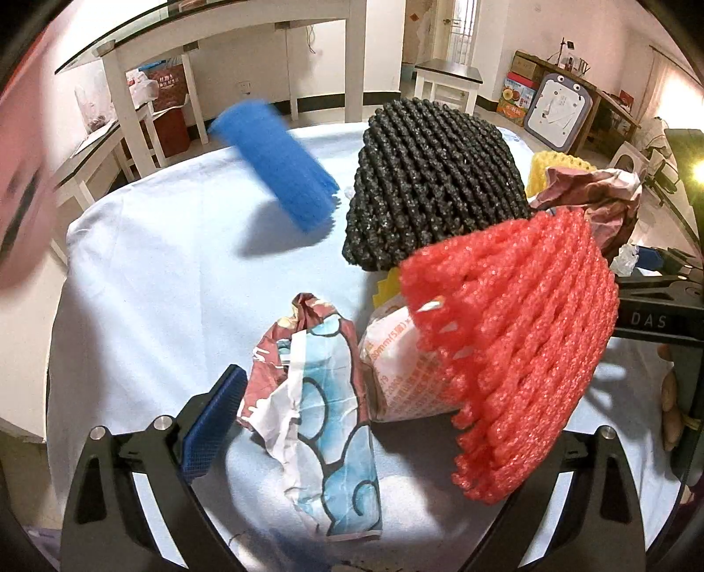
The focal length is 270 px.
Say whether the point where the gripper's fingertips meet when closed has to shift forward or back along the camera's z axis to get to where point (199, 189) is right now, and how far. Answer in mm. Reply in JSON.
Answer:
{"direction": "forward", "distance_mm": 61}

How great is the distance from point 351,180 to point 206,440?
0.196 meters

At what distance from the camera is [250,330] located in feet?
0.426

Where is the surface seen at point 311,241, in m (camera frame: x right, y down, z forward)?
(-0.026, -0.030, 0.166)

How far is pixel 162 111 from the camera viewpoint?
1004 mm

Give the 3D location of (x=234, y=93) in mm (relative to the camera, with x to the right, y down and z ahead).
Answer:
(-747, -1238, 1255)

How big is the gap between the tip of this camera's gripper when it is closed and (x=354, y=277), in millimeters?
46

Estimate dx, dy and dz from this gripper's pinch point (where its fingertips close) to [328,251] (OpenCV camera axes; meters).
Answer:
(-0.015, -0.058, 0.031)

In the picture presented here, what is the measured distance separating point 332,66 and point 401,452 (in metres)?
1.983

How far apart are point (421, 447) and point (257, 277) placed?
0.402 feet

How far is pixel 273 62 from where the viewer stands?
1189 millimetres

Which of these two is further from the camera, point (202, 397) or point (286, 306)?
point (286, 306)

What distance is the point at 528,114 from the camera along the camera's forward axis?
5.417 feet

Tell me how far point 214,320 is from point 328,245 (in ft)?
0.264

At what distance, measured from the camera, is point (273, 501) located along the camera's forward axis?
8.3 cm

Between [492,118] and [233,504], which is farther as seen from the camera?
[492,118]

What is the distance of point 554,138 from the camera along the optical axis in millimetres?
1528

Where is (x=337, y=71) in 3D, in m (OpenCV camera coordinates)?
(-0.103, -1.458, 1.382)

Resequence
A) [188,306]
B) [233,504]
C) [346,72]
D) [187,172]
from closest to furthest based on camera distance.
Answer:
[233,504]
[188,306]
[187,172]
[346,72]

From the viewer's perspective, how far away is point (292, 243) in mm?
164

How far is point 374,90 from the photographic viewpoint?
1.581 meters

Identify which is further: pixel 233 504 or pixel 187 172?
pixel 187 172

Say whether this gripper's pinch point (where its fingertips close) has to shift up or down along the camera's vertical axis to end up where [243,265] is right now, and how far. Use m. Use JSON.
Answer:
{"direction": "up", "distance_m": 0.049}

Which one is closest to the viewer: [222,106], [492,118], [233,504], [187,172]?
[233,504]

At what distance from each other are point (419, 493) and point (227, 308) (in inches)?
5.16

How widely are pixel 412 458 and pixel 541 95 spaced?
269.2 centimetres

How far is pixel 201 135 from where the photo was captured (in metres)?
1.280
